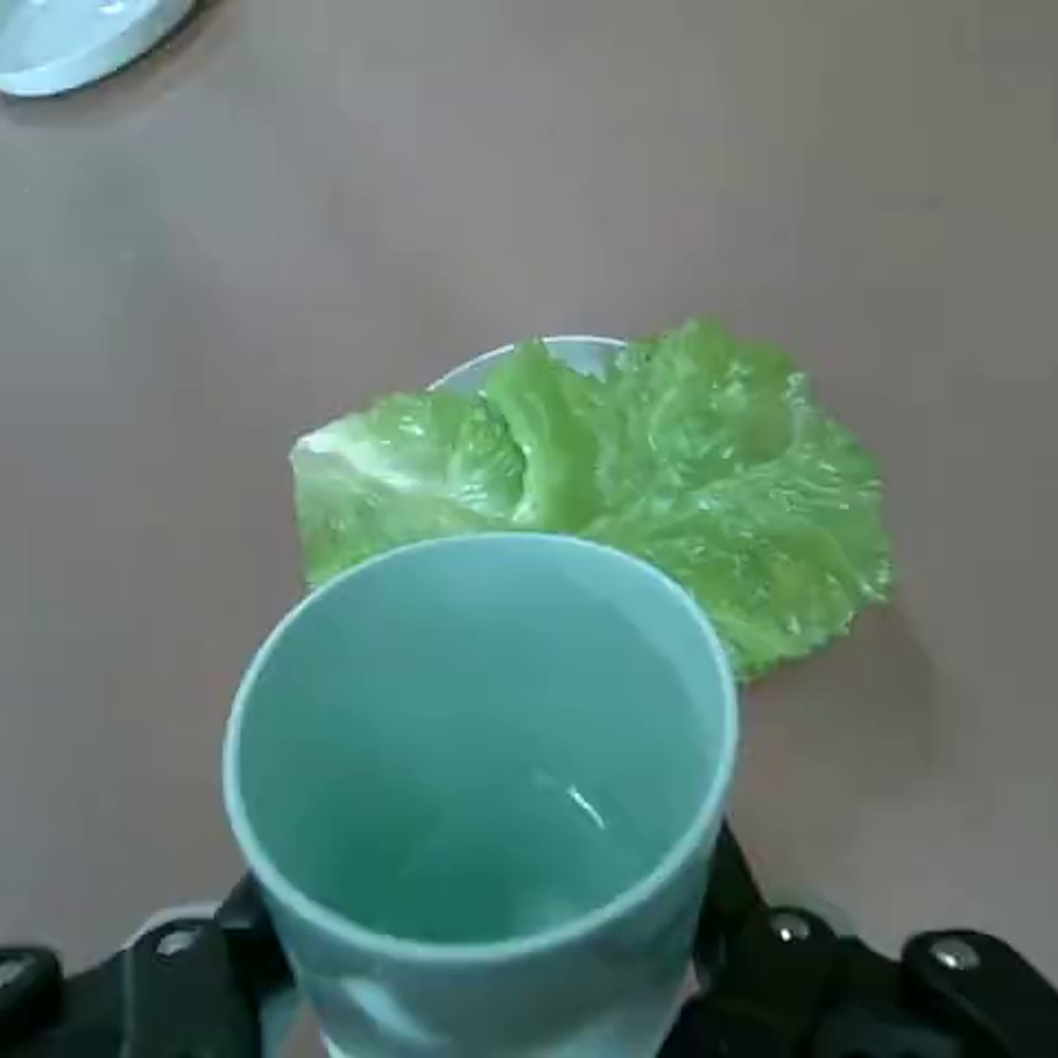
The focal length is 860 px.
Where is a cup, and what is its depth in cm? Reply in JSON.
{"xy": [481, 739], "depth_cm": 15.2}
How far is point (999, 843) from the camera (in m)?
0.216
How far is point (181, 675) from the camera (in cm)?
30.4
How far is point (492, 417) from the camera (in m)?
0.233
